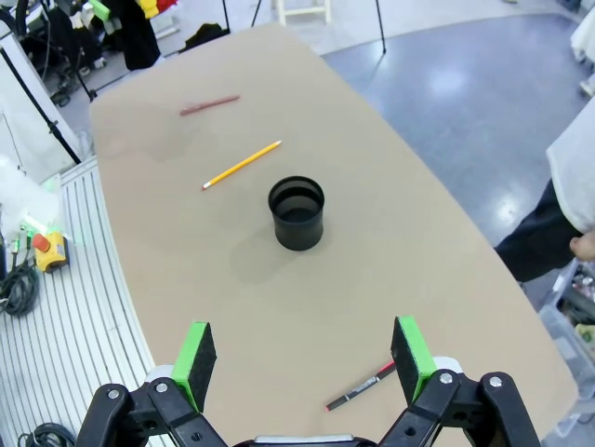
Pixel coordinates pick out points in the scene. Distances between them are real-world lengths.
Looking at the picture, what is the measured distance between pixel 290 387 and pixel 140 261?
340 millimetres

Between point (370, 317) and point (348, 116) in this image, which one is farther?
point (348, 116)

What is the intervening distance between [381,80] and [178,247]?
6.629 ft

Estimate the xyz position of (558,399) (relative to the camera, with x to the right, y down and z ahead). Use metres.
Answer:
(0.455, 0.289, 0.408)

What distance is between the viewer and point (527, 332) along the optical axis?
18.44 inches

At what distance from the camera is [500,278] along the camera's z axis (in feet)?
1.691

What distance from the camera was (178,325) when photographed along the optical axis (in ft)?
1.683

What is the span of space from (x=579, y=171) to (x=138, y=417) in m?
0.916

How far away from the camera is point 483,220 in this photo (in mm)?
1593

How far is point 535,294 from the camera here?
4.548ft

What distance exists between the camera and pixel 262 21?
249.4 centimetres

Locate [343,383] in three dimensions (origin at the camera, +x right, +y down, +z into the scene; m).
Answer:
(0.069, 0.222, 0.464)

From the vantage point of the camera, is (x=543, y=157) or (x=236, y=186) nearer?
(x=236, y=186)

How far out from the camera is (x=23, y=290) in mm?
668

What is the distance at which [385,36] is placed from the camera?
235.2 cm

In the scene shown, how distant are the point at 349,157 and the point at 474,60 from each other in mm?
2405

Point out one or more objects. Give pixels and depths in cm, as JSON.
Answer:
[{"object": "black marker", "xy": [362, 386], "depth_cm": 45.3}]

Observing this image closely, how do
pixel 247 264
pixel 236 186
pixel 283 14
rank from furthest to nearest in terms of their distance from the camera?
pixel 283 14 > pixel 236 186 > pixel 247 264
